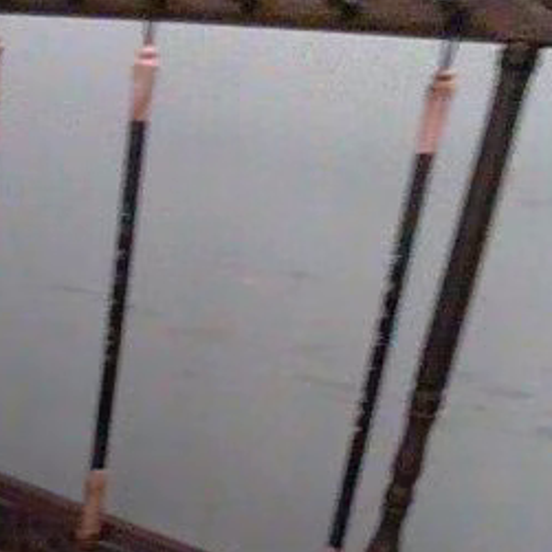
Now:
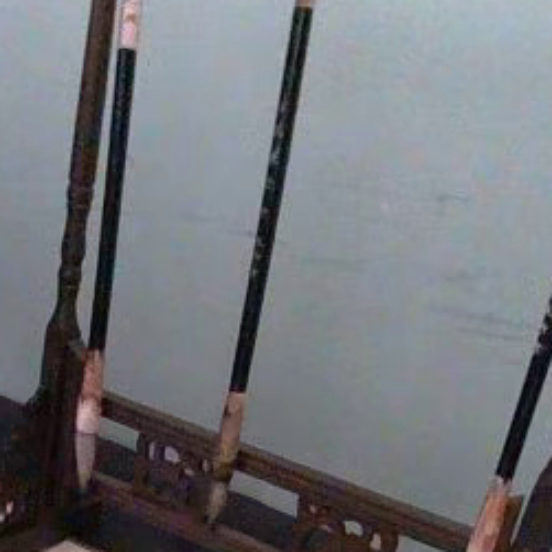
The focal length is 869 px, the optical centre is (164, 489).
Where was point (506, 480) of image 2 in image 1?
[338, 550]
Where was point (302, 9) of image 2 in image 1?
[136, 123]
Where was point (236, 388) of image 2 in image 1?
[96, 465]
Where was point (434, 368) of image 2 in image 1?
[297, 434]
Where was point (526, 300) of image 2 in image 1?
hidden
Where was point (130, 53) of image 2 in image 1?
out of view
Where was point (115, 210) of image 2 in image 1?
out of view
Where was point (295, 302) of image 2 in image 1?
[169, 372]
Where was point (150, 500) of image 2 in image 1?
out of view
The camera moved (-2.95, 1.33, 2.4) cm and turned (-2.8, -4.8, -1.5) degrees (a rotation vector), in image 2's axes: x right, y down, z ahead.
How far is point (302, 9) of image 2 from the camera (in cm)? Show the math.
Same point in image 1: (136, 123)
Lens distortion: small
With the camera's turn undone = (136, 123) rotated by (2.8, 4.8, 1.5) degrees = (219, 72)
Disparity in x = 219 - 302 = -83 px
Pixels from centre = 219 - 164 = 55 px
Depth = (focal length × move right - pixels from centre × move ahead) / disparity = (869 × (-2.95) - 55 × 2.4) / (-83) = (-2563.55 - 132) / (-83) = -2695.55 / (-83) = 32.5 cm
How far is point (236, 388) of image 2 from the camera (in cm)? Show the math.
Same point in image 1: (96, 465)
Lens distortion: small
With the camera's turn undone = (96, 465) rotated by (2.8, 4.8, 1.5) degrees = (170, 422)
Disparity in x = 170 - 236 = -66 px
Pixels from centre = 170 - 164 = 6 px
Depth = (focal length × move right - pixels from centre × move ahead) / disparity = (869 × (-2.95) - 6 × 2.4) / (-66) = (-2563.55 - 14.4) / (-66) = -2577.95 / (-66) = 39.1 cm
